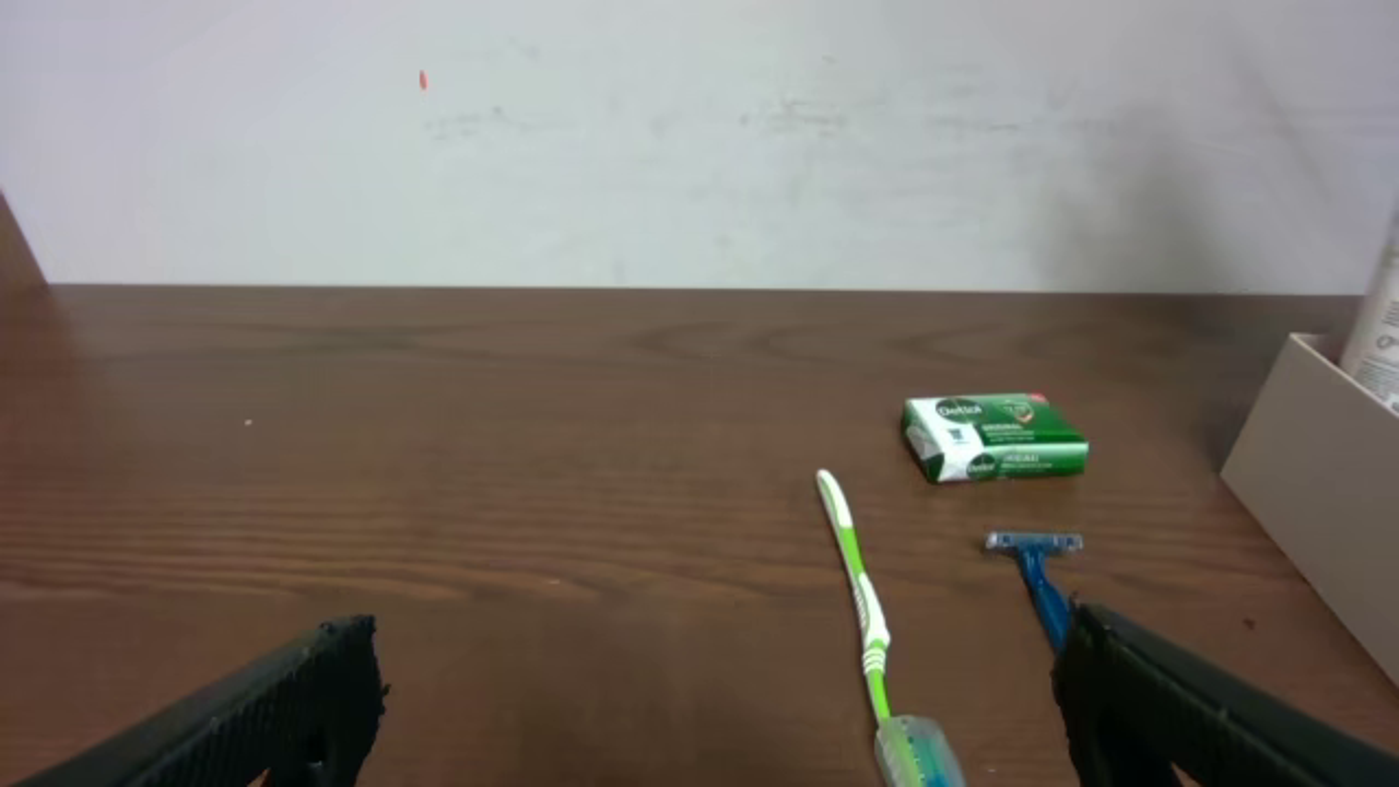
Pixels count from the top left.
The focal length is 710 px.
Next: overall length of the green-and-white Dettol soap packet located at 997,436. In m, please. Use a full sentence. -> From one end to the other, the green-and-white Dettol soap packet located at 997,436 is roughly 0.093 m.
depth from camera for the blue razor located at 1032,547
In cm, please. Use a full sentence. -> The blue razor located at 1032,547 is at a depth of 33.9 cm.
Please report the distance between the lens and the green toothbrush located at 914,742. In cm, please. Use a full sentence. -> Along the camera's viewing axis, the green toothbrush located at 914,742 is 24.9 cm out.
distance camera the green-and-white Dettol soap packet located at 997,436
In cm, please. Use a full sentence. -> Along the camera's viewing axis, the green-and-white Dettol soap packet located at 997,436 is 38.5 cm out.
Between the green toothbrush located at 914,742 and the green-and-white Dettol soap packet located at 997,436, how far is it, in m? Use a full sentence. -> Going straight from the green-and-white Dettol soap packet located at 997,436 to the green toothbrush located at 914,742 covers 0.189 m.
